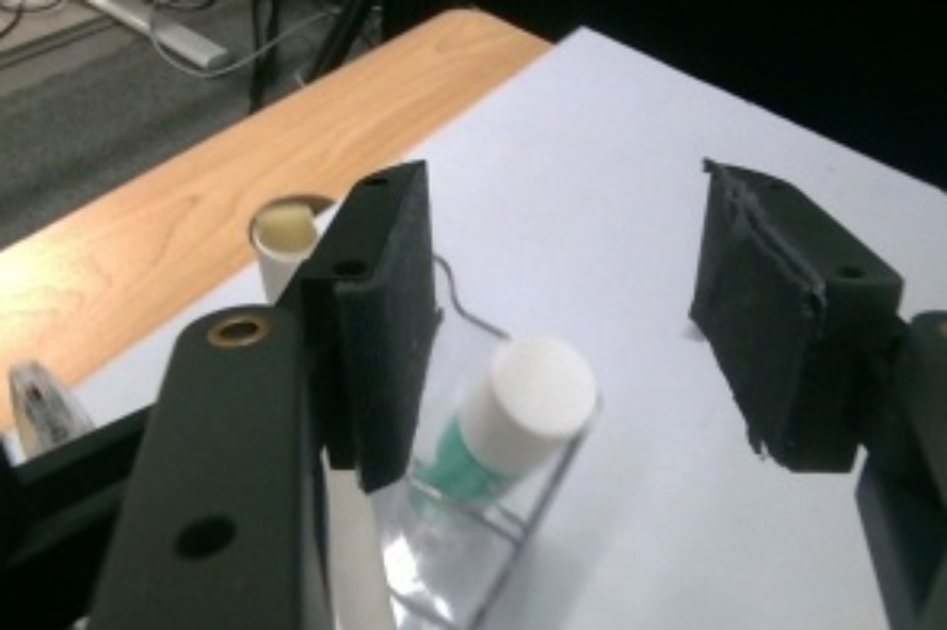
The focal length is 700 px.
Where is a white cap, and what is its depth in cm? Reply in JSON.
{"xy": [529, 407], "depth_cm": 16.8}
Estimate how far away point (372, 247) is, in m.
0.089
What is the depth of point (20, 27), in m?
1.511
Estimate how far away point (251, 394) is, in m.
0.067
